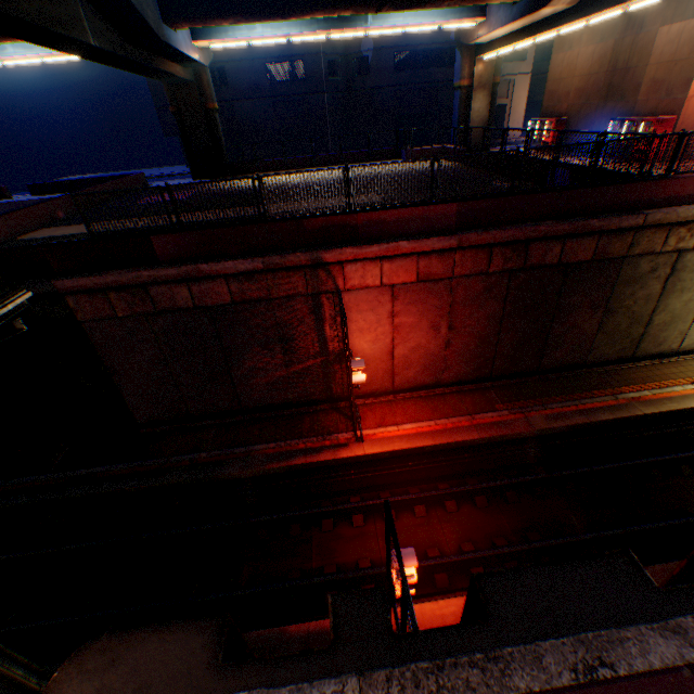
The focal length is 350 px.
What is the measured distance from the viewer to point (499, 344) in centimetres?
1330

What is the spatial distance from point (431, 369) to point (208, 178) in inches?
986

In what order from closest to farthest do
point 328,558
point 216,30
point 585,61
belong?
point 328,558 → point 216,30 → point 585,61

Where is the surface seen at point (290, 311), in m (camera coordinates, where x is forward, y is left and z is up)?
(11.58, 1.90, 1.18)

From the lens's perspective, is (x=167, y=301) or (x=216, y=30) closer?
(x=167, y=301)

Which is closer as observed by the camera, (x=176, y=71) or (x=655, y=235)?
(x=655, y=235)

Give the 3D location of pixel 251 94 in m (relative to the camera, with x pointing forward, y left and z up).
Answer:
(34.41, 9.52, 25.00)

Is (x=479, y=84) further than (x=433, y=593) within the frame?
Yes

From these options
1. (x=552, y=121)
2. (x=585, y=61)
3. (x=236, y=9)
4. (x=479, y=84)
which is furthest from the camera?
(x=479, y=84)

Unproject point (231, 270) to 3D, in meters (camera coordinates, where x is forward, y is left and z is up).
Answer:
(10.41, 3.47, 2.29)

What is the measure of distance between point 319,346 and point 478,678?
1051 centimetres

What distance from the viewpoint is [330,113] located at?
3628 cm

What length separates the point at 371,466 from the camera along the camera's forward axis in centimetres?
1215

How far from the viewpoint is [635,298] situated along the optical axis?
42.2ft

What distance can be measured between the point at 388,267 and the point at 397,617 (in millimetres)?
8840

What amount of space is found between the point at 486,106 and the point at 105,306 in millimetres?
30631

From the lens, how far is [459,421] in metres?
12.7

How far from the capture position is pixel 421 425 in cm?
1266

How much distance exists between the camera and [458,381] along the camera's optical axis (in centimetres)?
1409

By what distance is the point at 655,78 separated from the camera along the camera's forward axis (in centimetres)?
1802

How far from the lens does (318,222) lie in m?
10.3

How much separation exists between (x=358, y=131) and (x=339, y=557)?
137 feet

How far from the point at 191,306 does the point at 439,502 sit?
33.7 feet
